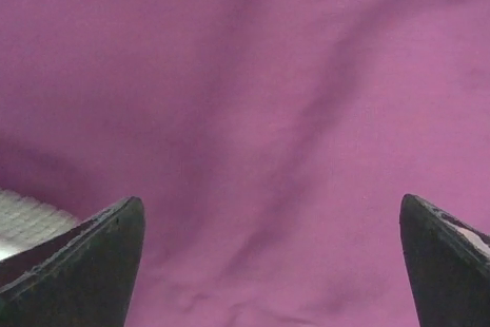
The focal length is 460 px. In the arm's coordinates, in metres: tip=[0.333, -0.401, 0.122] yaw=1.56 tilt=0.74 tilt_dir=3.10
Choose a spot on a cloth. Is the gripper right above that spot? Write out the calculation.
Cloth: pixel (230, 50)
Spot straight below the gripper: (266, 157)
Error right in the image ≈ -0.019 m
Error up in the image ≈ 0.057 m
Image right, in the arm's axes = (cos(yaw), sin(yaw)) = (cos(1.56), sin(1.56)) = (0.011, 1.000)
Image up, in the arm's axes = (-sin(yaw), cos(yaw)) = (-1.000, 0.011)
Move = error right * image right + error up * image up = -0.019 * (0.011, 1.000) + 0.057 * (-1.000, 0.011) = (-0.057, -0.018) m
New position = tip + move = (0.333, -0.401) + (-0.057, -0.018) = (0.276, -0.419) m
Distance to move = sqrt((-0.057)^2 + (-0.018)^2) = 0.060 m
Lined up (within 0.02 m)? 0.060 >= 0.02, so no
